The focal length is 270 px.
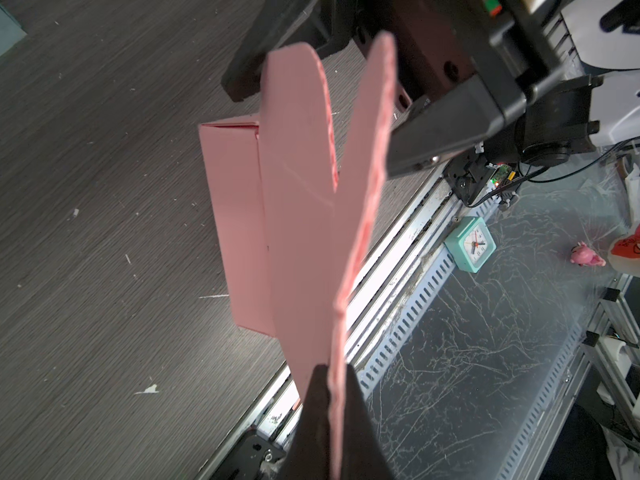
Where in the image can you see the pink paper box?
(299, 208)

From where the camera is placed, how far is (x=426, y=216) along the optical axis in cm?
39.6

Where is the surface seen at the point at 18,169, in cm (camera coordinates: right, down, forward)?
(-26.0, -5.7, 24.3)

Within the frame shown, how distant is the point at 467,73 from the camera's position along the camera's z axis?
3.63 inches

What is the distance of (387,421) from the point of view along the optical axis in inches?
15.54

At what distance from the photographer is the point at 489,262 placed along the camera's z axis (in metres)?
0.446

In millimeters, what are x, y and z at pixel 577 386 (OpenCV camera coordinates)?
(558, 297, 567)

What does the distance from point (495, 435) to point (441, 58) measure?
0.608 meters

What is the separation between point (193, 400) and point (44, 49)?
0.343m

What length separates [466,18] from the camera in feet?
0.286

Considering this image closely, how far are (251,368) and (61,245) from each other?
0.714 ft

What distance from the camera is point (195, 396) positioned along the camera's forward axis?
0.308 metres

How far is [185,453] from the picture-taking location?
0.309m

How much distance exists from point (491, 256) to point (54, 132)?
57.9 cm

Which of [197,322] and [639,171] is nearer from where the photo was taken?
[197,322]

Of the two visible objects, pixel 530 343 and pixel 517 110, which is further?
pixel 530 343

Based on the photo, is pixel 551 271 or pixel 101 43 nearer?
pixel 101 43

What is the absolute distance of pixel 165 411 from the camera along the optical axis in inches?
11.77
